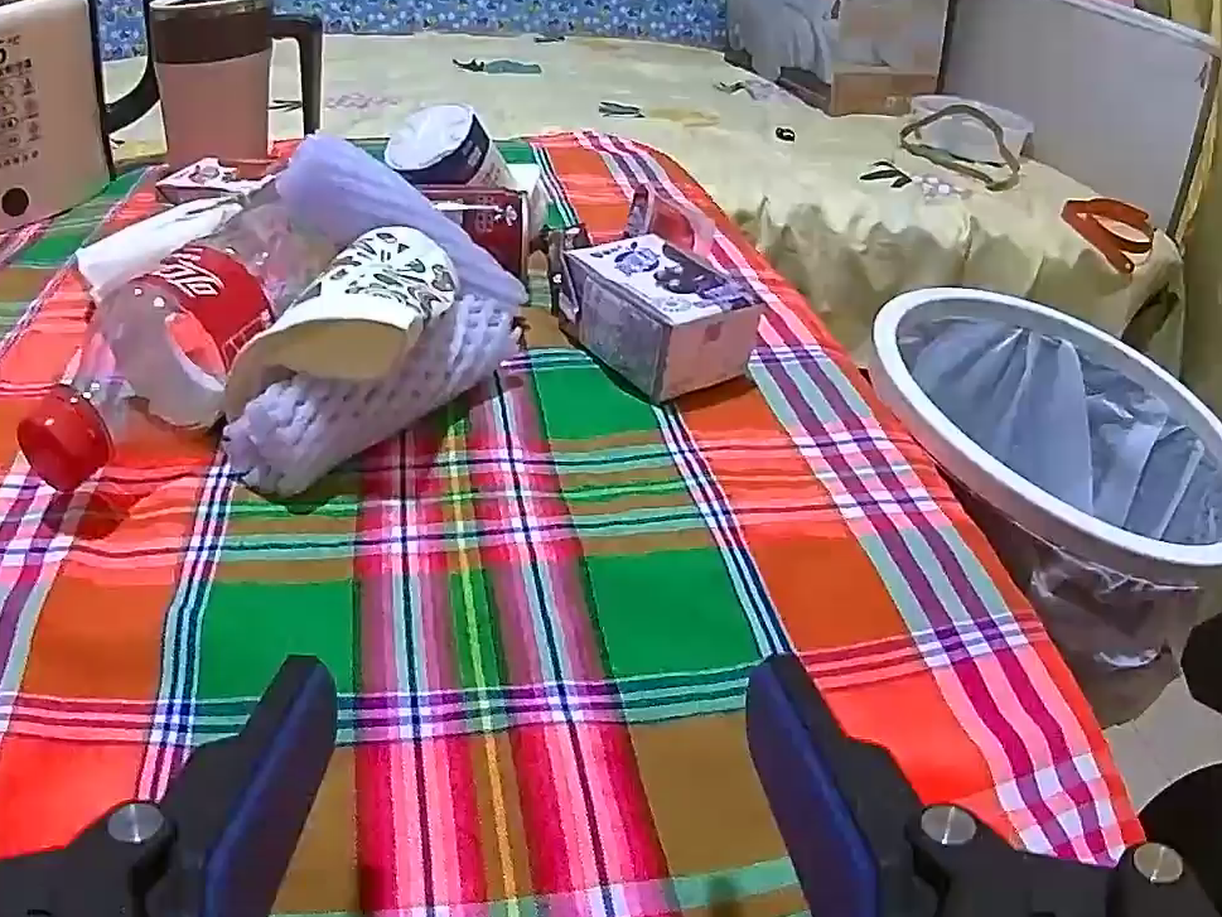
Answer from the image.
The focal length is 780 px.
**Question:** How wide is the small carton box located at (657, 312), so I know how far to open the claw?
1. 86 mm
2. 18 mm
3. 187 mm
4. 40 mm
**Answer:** 1

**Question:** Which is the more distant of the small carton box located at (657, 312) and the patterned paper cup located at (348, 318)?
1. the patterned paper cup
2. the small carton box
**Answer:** 2

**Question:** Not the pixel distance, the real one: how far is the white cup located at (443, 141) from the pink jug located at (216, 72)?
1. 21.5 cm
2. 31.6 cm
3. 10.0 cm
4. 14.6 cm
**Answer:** 1

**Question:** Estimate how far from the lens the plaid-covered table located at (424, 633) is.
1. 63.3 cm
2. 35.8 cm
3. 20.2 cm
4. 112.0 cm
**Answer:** 3

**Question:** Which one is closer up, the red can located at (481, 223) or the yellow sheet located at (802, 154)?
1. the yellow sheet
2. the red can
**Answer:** 2

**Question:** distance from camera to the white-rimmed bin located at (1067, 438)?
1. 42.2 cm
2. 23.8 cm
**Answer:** 1

